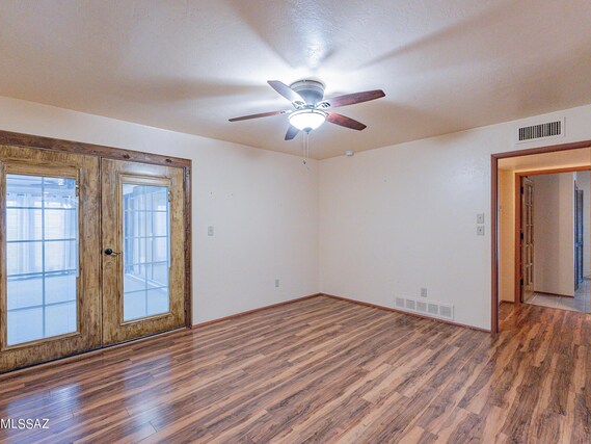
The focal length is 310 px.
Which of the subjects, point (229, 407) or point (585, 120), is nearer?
point (229, 407)

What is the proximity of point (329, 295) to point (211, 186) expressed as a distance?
2.84 metres

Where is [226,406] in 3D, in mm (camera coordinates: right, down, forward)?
(-511, 1366, 2264)

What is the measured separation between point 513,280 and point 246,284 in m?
4.38

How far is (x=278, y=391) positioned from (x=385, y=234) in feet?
9.66

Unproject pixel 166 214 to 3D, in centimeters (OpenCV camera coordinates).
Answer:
(-158, -9, 371)

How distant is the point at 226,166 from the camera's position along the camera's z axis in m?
4.26

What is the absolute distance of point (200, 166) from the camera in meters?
3.99

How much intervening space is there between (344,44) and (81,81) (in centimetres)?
206

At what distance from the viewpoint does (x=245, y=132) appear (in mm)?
3822

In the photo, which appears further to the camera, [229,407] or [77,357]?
[77,357]

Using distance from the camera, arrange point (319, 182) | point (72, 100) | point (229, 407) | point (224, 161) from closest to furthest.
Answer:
point (229, 407) → point (72, 100) → point (224, 161) → point (319, 182)

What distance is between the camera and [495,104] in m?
2.98

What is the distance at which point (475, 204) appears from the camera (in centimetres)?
381

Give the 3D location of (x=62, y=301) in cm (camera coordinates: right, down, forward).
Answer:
(-230, 78, 298)

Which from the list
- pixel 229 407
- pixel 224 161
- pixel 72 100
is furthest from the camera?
pixel 224 161

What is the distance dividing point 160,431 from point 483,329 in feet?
11.9

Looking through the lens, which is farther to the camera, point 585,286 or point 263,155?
point 585,286

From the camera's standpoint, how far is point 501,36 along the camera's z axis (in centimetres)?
189

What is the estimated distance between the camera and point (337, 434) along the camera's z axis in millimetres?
1973

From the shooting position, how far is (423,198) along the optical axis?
4.28m

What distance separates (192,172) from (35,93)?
1.66 meters

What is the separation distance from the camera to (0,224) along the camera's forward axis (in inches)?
104
